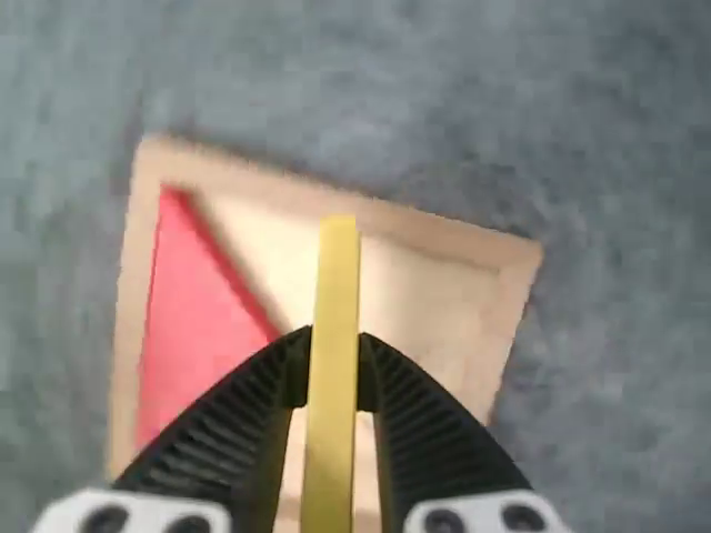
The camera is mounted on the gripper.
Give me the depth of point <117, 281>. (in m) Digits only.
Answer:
0.169
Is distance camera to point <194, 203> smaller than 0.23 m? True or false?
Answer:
true
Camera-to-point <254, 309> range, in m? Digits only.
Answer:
0.159
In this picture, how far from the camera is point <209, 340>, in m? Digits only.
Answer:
0.160
